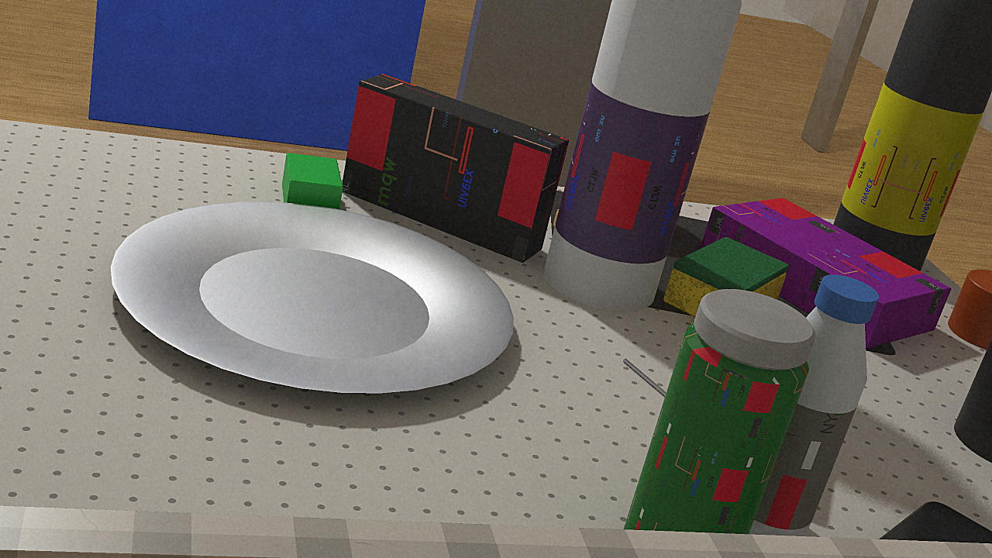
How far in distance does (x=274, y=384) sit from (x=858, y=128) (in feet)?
12.96

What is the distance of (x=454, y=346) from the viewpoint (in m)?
0.80

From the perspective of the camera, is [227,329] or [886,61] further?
[886,61]

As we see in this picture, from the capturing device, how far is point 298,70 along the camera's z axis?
117.28 inches

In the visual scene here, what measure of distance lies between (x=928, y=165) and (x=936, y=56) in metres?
0.09

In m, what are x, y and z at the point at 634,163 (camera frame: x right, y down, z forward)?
(0.097, -0.081, 0.870)

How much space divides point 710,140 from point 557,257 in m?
3.02

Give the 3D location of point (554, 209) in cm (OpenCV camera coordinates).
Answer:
(5.1, -6.1, 108.0)

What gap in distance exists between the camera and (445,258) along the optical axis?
2.985 ft

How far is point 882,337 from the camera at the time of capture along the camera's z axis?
0.96 m

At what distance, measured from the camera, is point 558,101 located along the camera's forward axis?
271.6 cm

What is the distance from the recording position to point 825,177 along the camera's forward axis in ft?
12.33

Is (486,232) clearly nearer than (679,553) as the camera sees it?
No

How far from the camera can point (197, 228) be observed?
87.0 cm

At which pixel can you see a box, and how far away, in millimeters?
[453, 166], 963 millimeters

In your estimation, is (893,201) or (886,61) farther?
(886,61)

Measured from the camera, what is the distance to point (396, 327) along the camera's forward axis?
2.684ft

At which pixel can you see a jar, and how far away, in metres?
(723, 415), 0.590 metres

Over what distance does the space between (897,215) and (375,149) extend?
1.518 ft
